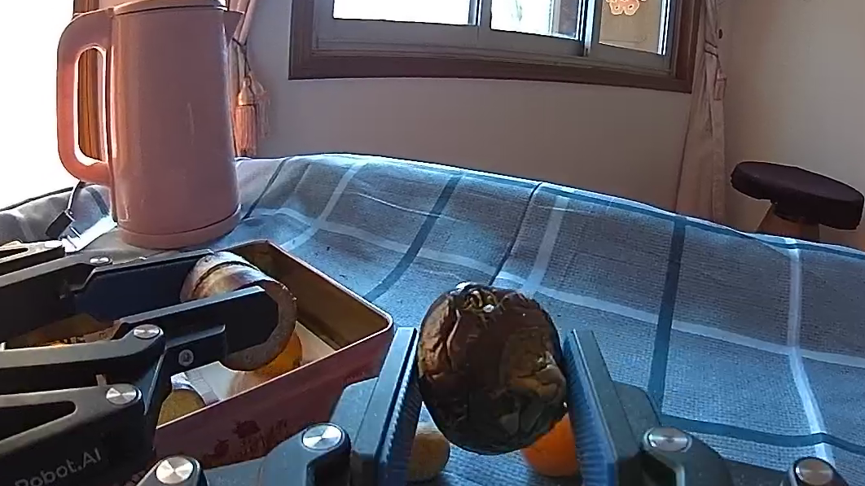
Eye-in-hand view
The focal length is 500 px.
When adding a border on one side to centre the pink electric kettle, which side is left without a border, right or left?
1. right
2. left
1
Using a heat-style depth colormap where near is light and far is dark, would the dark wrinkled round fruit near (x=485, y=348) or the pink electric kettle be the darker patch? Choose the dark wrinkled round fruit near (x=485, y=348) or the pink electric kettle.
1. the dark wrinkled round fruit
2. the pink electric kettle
2
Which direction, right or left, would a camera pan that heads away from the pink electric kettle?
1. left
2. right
2
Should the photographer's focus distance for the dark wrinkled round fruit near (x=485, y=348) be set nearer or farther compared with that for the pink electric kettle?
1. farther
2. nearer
2
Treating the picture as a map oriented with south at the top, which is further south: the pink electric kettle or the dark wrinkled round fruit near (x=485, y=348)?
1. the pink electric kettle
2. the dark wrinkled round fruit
1
